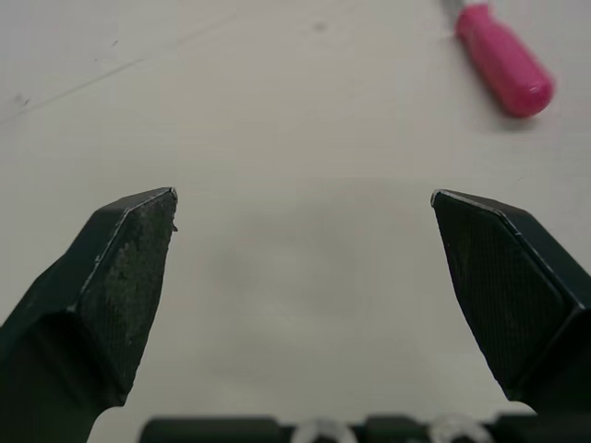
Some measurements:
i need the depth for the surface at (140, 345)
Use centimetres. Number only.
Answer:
7.3
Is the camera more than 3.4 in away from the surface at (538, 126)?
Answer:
yes
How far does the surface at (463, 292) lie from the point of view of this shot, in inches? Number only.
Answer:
3.3
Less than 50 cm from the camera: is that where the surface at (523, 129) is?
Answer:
yes
